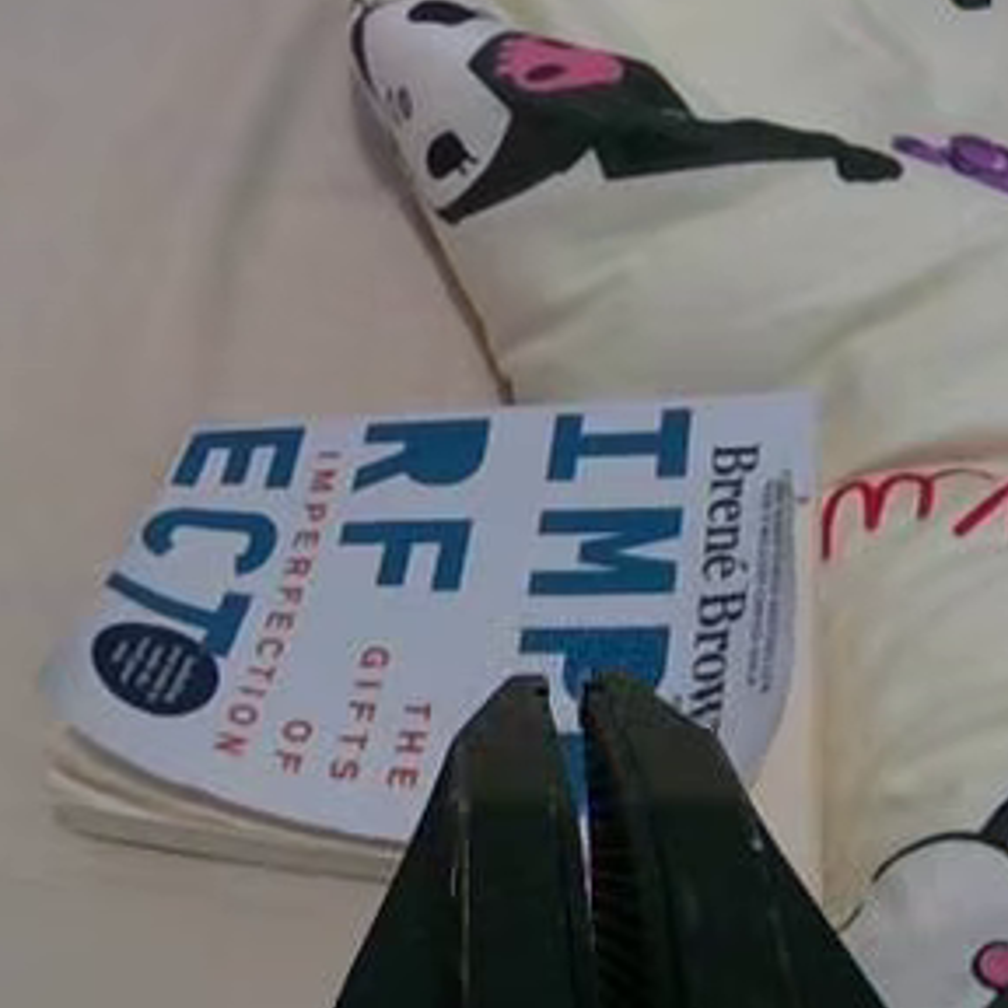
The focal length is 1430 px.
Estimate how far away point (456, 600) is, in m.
0.384
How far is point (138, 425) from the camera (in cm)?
45.9
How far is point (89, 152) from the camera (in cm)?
54.3
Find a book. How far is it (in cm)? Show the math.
Pixel: (327, 593)
Opposite edges: (50, 664), (802, 621)
Size in the image = √((802 - 50)² + (664 - 621)²) = 753 px
Physical size ≈ 19.0 cm
Depth = focal length × physical size / size in the image = 1430 × 19.0 / 753 = 36.1 cm
